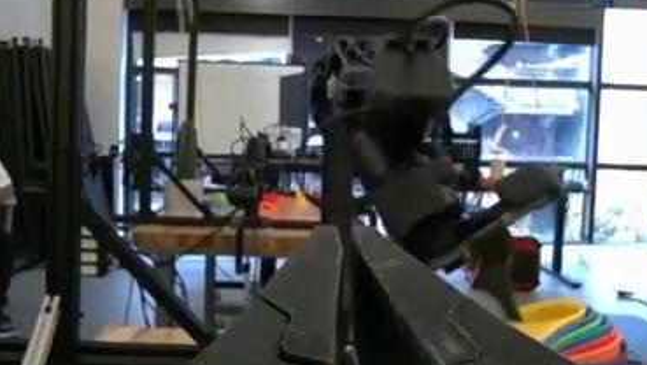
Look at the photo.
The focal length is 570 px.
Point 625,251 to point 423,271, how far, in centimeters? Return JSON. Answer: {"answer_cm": 569.2}
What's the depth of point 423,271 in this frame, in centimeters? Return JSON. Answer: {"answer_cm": 8.6}
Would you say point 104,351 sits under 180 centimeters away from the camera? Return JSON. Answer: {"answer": true}
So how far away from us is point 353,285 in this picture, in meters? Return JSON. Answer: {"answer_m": 0.095}
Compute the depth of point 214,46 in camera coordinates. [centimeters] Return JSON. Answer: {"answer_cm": 511.4}
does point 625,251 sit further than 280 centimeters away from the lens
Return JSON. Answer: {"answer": true}
